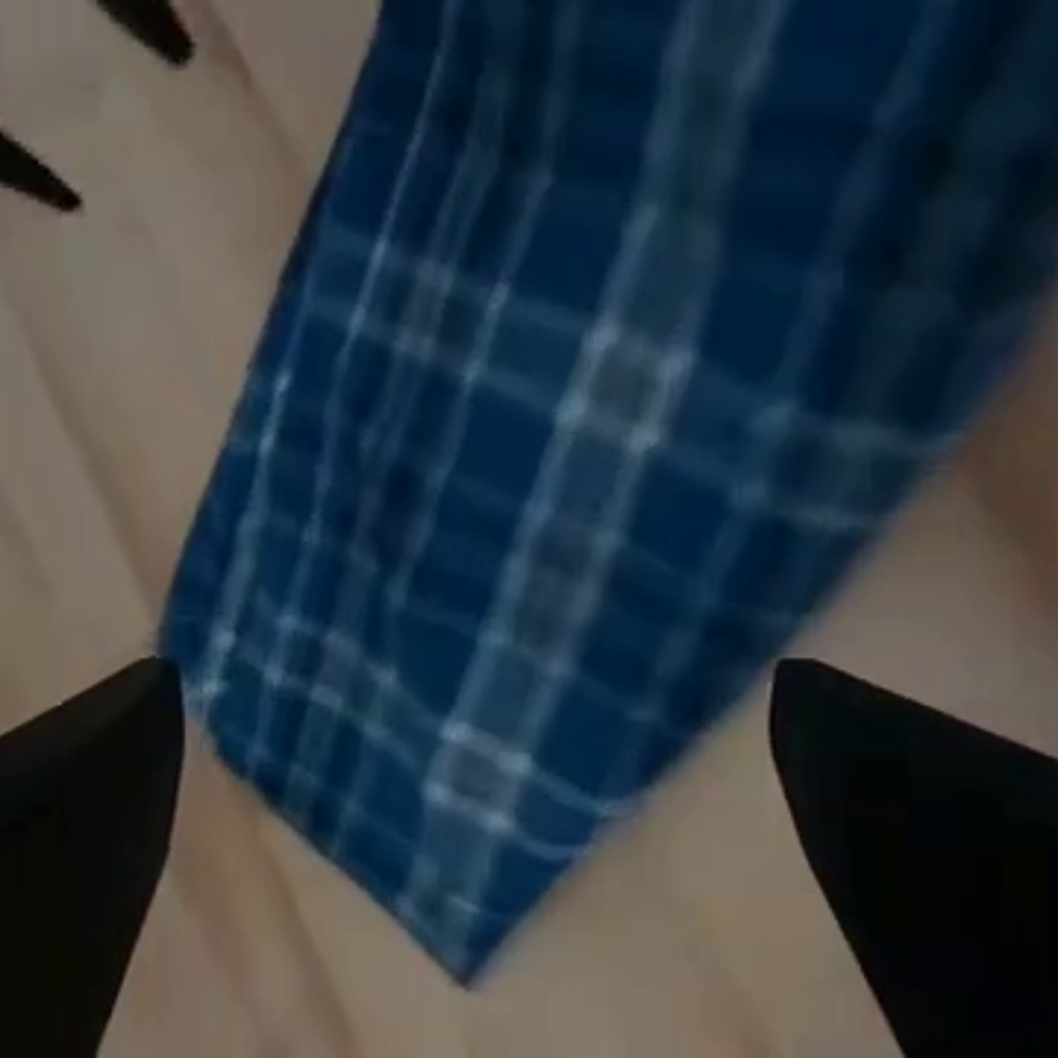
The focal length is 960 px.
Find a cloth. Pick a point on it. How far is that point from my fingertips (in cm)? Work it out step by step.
Where the fingertips would meet: at (486, 696), depth: about 10.9 cm
Cloth: at (695, 216), depth: about 22.8 cm
Ahead = object depth - fingertip depth = 22.8 - 10.9 = 11.9 cm
Right of the fingertips: about 6.2 cm
Down from the fingertips: about -9.5 cm
Straight-line distance = sqrt(ahead^2 + right^2 + down^2) = sqrt(11.9^2 + 6.2^2 + (-9.5)^2) = 16.4 cm
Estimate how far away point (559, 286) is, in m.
0.24
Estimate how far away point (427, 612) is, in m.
0.27
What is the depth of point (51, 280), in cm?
37.4
